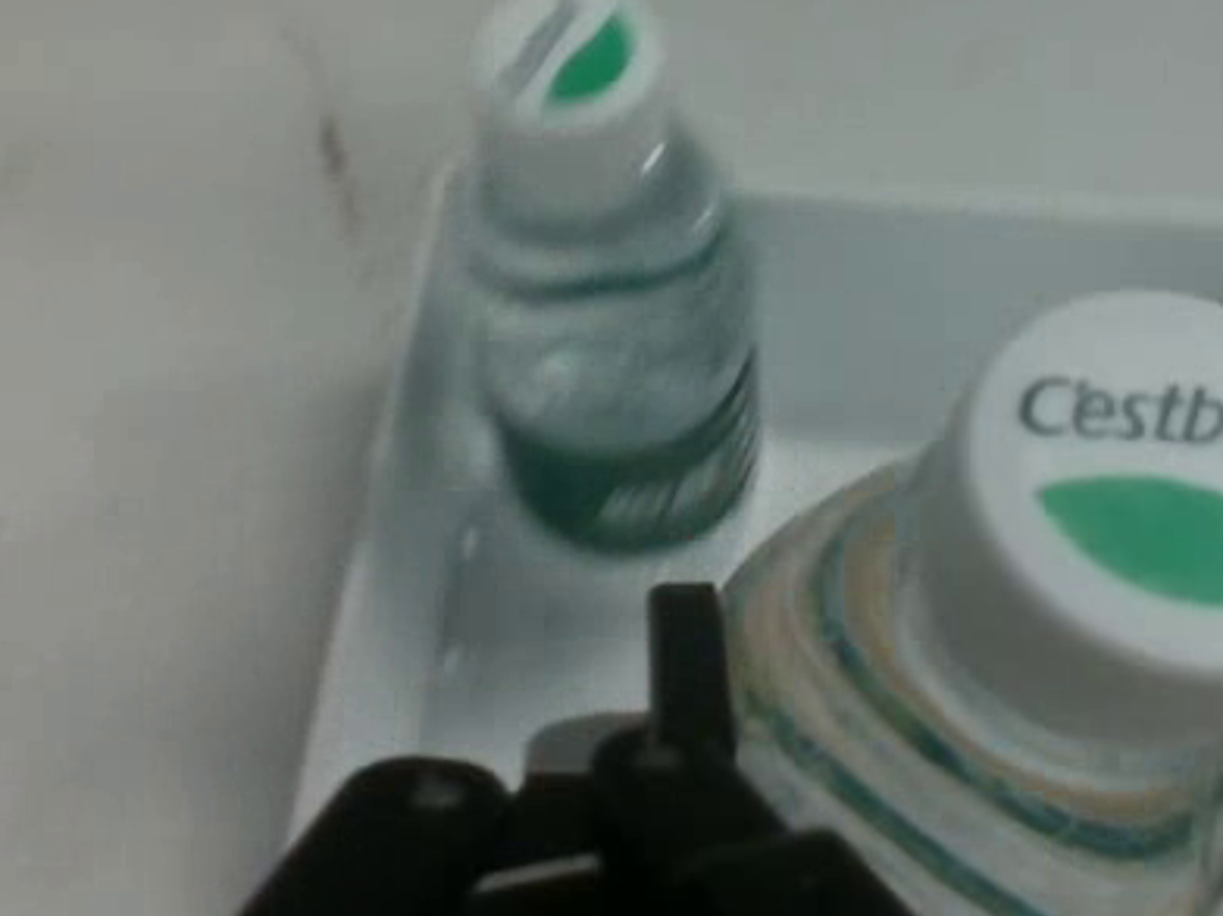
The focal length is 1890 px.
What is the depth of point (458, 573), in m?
0.454
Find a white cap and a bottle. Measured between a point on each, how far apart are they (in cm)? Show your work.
White cap: pixel (570, 51), depth ≈ 30.2 cm
Bottle: pixel (605, 245), depth ≈ 32.4 cm
Offset in the image plane ≈ 3.0 cm
Depth offset = 32.4 - 30.2 = 2.2 cm
Total distance = sqrt(offset in the image plane^2 + depth offset^2) = sqrt(3.0^2 + 2.2^2) = 3.7 cm
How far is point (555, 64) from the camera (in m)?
0.302
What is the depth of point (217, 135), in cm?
51.8
